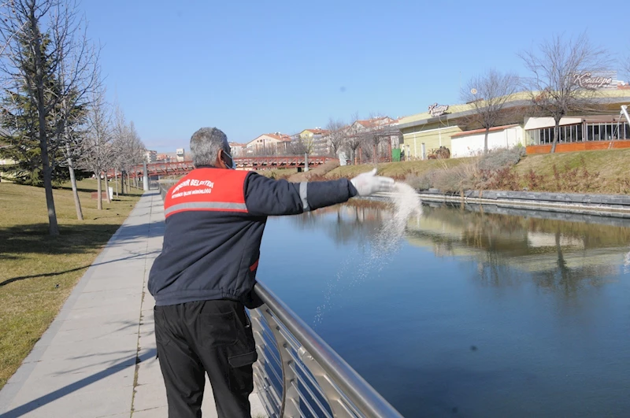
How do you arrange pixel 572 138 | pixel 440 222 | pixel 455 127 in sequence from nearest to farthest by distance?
pixel 440 222 < pixel 572 138 < pixel 455 127

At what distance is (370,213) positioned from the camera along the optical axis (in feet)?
75.8

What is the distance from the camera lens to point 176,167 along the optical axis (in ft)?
193

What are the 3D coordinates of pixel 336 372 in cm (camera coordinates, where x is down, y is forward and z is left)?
(59, 197, -8)

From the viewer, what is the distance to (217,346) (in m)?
2.57

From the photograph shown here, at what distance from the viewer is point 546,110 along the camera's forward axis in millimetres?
36969

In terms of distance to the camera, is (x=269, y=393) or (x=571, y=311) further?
(x=571, y=311)

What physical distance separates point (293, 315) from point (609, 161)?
26019 millimetres

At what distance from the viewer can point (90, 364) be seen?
5301 millimetres

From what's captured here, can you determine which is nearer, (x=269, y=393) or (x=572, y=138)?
(x=269, y=393)

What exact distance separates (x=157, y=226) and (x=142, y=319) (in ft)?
41.4

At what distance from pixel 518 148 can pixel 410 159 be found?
2115 cm

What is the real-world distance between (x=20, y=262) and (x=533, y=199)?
20.5 metres

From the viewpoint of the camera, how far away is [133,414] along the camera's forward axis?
409cm

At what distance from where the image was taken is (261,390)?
4.32m

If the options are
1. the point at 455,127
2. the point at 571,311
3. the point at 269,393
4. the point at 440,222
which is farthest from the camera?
the point at 455,127

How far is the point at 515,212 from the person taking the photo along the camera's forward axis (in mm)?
22188

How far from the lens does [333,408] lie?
2207mm

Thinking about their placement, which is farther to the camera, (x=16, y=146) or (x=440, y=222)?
(x=440, y=222)

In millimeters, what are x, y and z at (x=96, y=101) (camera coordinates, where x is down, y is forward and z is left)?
(-4353, 21906, 8817)

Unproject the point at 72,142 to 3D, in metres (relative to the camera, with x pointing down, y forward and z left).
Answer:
(-2.57, 21.09, 9.41)

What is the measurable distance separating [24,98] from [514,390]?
14.3 m

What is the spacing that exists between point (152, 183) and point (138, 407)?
251 ft
